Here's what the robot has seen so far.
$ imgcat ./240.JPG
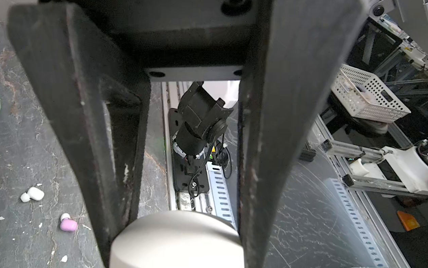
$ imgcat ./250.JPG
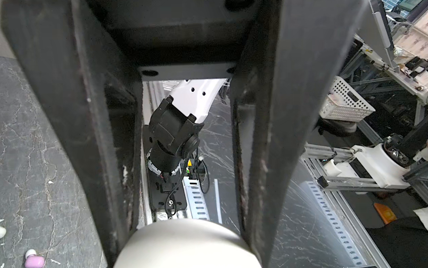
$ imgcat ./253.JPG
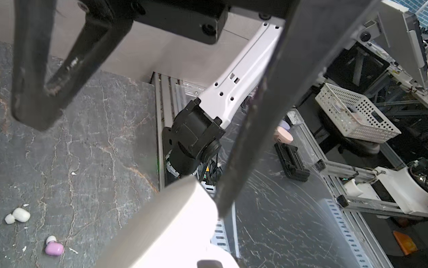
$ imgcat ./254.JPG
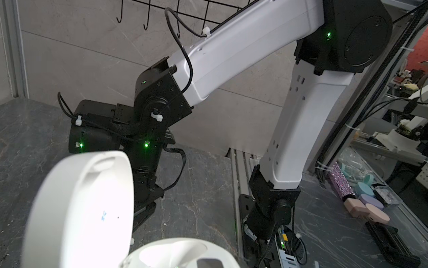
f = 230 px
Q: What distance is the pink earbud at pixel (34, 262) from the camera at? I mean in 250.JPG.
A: 25.4cm
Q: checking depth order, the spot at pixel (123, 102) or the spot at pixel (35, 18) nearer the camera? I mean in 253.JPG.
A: the spot at pixel (35, 18)
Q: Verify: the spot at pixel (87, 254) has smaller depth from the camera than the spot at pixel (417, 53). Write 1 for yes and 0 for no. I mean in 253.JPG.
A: 1
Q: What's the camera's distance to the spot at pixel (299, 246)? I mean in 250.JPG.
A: 50.5cm
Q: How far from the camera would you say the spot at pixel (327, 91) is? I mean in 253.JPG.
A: 119.5cm
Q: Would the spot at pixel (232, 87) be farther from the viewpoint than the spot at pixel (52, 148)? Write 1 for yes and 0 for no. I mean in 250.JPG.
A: 0
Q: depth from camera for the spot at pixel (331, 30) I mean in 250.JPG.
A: 5.6cm
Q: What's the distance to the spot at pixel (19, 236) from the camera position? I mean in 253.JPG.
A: 26.3cm
